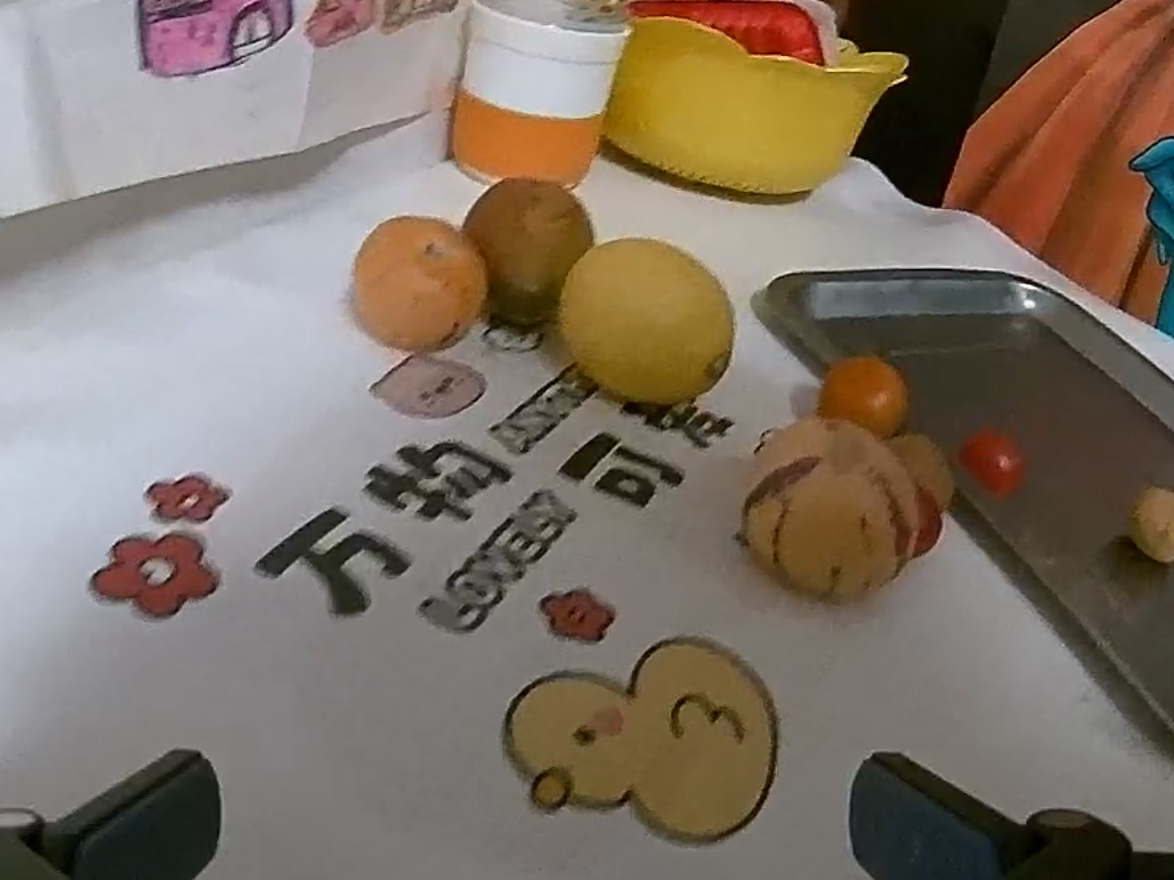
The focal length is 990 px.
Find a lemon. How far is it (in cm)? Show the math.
Pixel: (644, 320)
Opposite edges: (556, 305), (734, 340)
Size in the image = √((734 − 556)² + (340 − 305)²) = 181 px
True size ≈ 6.0 cm
Distance from the camera = focal length × true size / size in the image = 990 × 6.0 / 181 = 32.8 cm
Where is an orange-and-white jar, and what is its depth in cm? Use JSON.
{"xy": [535, 93], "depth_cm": 46.2}
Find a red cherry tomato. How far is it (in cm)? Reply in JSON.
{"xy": [993, 461], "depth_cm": 33.0}
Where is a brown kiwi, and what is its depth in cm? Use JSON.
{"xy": [527, 249], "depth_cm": 34.2}
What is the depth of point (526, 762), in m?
0.210
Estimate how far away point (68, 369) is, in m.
0.289
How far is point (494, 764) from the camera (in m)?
0.207
